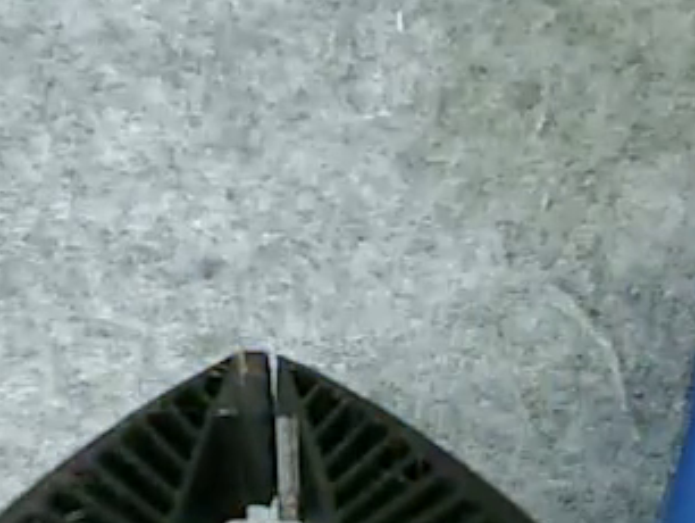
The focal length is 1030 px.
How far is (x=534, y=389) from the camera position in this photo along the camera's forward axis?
0.19m

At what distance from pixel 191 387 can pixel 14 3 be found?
67 mm

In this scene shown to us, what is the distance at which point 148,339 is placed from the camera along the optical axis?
0.17 metres

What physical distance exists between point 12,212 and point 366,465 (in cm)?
8.4

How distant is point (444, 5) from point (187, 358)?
72 millimetres

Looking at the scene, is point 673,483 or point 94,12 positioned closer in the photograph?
point 94,12

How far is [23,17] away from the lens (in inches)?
5.94

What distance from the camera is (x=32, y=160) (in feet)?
0.53

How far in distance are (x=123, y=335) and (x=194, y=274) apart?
0.054 feet

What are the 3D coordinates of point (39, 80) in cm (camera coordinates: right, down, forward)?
(-4.7, -2.7, 15.5)

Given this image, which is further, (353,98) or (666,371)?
(666,371)

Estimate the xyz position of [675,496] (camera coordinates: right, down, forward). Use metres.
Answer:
(0.059, 0.042, 0.190)

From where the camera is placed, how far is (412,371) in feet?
0.60

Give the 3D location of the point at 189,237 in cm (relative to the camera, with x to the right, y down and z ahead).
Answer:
(-2.6, -0.4, 16.7)

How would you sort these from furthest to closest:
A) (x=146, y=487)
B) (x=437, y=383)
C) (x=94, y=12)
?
1. (x=437, y=383)
2. (x=94, y=12)
3. (x=146, y=487)

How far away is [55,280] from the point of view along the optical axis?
16.9cm

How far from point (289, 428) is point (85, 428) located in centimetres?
7.2

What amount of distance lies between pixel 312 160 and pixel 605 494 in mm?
86

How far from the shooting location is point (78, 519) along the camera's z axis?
0.322ft

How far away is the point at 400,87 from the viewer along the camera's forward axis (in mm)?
160

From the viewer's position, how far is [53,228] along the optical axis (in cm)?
16.5

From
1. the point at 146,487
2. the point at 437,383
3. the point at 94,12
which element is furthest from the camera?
the point at 437,383

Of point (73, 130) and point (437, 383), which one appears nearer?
point (73, 130)
